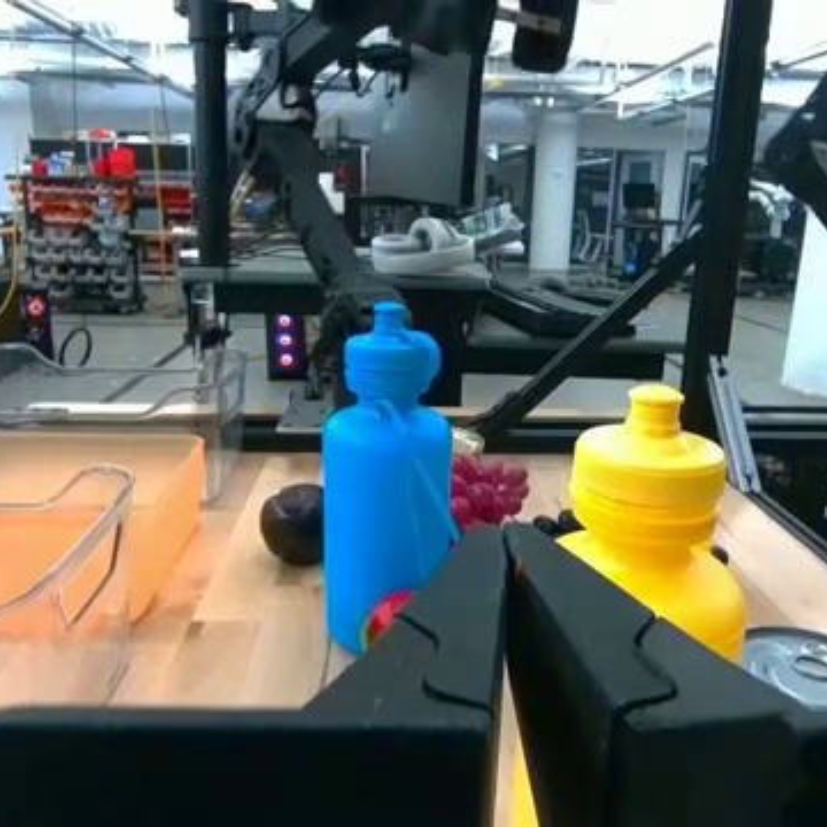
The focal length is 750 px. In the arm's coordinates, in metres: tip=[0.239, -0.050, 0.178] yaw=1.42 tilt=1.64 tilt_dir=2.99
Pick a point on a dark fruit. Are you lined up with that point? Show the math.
Dark fruit: pixel (295, 508)
Going straight down, the gripper lands: below the image
Error right in the image: about -0.103 m
Error up in the image: about 0.387 m
Image right, in the arm's axes = (cos(yaw), sin(yaw)) = (cos(1.42), sin(1.42)) = (0.150, 0.989)
Image up, in the arm's axes = (-sin(yaw), cos(yaw)) = (-0.989, 0.150)
Move = error right * image right + error up * image up = -0.103 * (0.150, 0.989) + 0.387 * (-0.989, 0.150) = (-0.398, -0.044) m
Target = tip + move = (0.239, -0.050) + (-0.398, -0.044) = (-0.159, -0.094) m
Distance to move = sqrt((-0.398)^2 + (-0.044)^2) = 0.400 m
Lined up (within 0.02 m)? 0.400 >= 0.02, so no
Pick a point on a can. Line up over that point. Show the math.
Can: pixel (821, 669)
Going straight down, the gripper lands: below the image
Error right in the image: about 0.191 m
Error up in the image: about 0.225 m
Image right, in the arm's axes = (cos(yaw), sin(yaw)) = (cos(1.42), sin(1.42)) = (0.150, 0.989)
Image up, in the arm's axes = (-sin(yaw), cos(yaw)) = (-0.989, 0.150)
Move = error right * image right + error up * image up = 0.191 * (0.150, 0.989) + 0.225 * (-0.989, 0.150) = (-0.194, 0.223) m
Target = tip + move = (0.239, -0.050) + (-0.194, 0.223) = (0.045, 0.173) m
Distance to move = sqrt((-0.194)^2 + 0.223^2) = 0.296 m
Lined up to begin with (within 0.02 m)? 0.296 >= 0.02, so no
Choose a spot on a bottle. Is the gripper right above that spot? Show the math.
Bottle: pixel (387, 437)
Going straight down, the gripper lands: below the image
Error right in the image: about -0.033 m
Error up in the image: about 0.268 m
Image right, in the arm's axes = (cos(yaw), sin(yaw)) = (cos(1.42), sin(1.42)) = (0.150, 0.989)
Image up, in the arm's axes = (-sin(yaw), cos(yaw)) = (-0.989, 0.150)
Move = error right * image right + error up * image up = -0.033 * (0.150, 0.989) + 0.268 * (-0.989, 0.150) = (-0.270, 0.008) m
Target = tip + move = (0.239, -0.050) + (-0.270, 0.008) = (-0.031, -0.042) m
Distance to move = sqrt((-0.270)^2 + 0.008^2) = 0.270 m
Lined up (within 0.02 m)? 0.270 >= 0.02, so no
